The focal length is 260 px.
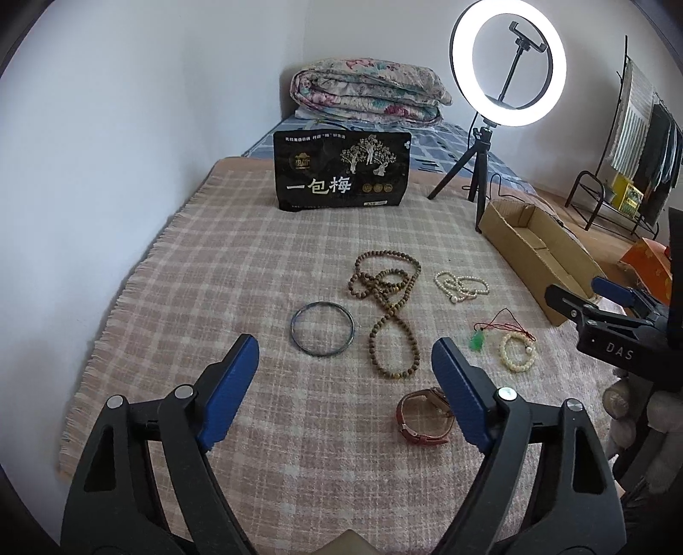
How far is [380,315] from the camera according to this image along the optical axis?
305 millimetres

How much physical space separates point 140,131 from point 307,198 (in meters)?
0.319

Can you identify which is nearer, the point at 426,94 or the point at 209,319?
the point at 209,319

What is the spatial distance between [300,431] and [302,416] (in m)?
0.015

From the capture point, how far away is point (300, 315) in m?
0.296

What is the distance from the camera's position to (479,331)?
287 mm

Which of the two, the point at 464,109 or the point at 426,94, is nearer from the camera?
the point at 426,94

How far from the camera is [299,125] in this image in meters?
0.985

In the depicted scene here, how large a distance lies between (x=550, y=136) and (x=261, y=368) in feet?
7.528

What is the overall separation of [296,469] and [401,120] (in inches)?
50.87

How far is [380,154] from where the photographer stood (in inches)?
16.55

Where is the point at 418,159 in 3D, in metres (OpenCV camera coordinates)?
(0.243, -0.350, 0.765)

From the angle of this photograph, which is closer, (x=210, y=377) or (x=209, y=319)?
(x=210, y=377)

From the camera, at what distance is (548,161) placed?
1.491m

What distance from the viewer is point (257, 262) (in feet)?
1.151

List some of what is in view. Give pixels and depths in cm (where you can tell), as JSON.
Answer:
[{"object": "dark metal bangle", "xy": [322, 327]}, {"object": "brown-strapped watch", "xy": [424, 416], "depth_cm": 21.9}, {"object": "cream bead bracelet", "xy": [517, 351]}, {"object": "rack", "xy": [626, 58]}, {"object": "empty cardboard box", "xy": [538, 252]}, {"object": "black snack bag", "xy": [343, 170], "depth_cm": 42.9}]

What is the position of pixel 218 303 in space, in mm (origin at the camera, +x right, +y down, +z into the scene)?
(-151, 42, 295)

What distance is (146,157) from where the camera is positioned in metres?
0.311
